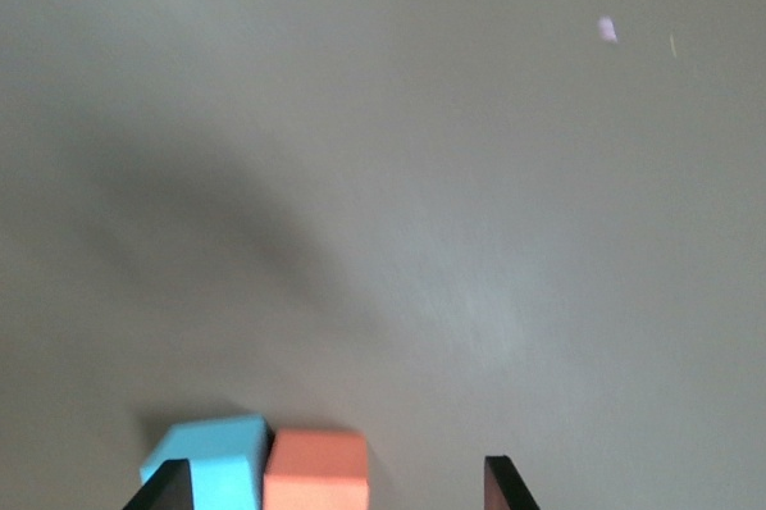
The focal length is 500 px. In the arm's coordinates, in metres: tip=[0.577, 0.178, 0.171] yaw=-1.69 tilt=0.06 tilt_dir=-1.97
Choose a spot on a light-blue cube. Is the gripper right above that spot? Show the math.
Light-blue cube: pixel (224, 450)
Where the gripper would land: (339, 338)
Gap right in the picture ≈ -0.070 m
Gap up in the picture ≈ -0.058 m
Picture right, in the arm's axes = (cos(yaw), sin(yaw)) = (cos(-1.69), sin(-1.69)) = (-0.119, -0.993)
Picture up, in the arm's axes = (-sin(yaw), cos(yaw)) = (0.993, -0.119)
Move = gap right * picture right + gap up * picture up = -0.070 * (-0.119, -0.993) + (-0.058) * (0.993, -0.119) = (-0.049, 0.076) m
New position = tip + move = (0.577, 0.178) + (-0.049, 0.076) = (0.528, 0.254) m
Length of the move = sqrt((-0.049)^2 + 0.076^2) = 0.090 m
Lined up (within 0.02 m)? 0.090 >= 0.02, so no
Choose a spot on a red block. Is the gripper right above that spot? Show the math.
Red block: pixel (315, 479)
Where the gripper would land: (339, 338)
Gap right in the picture ≈ -0.015 m
Gap up in the picture ≈ -0.070 m
Picture right, in the arm's axes = (cos(yaw), sin(yaw)) = (cos(-1.69), sin(-1.69)) = (-0.119, -0.993)
Picture up, in the arm's axes = (-sin(yaw), cos(yaw)) = (0.993, -0.119)
Move = gap right * picture right + gap up * picture up = -0.015 * (-0.119, -0.993) + (-0.070) * (0.993, -0.119) = (-0.068, 0.023) m
New position = tip + move = (0.577, 0.178) + (-0.068, 0.023) = (0.509, 0.201) m
Length of the move = sqrt((-0.068)^2 + 0.023^2) = 0.072 m
Lined up (within 0.02 m)? 0.072 >= 0.02, so no
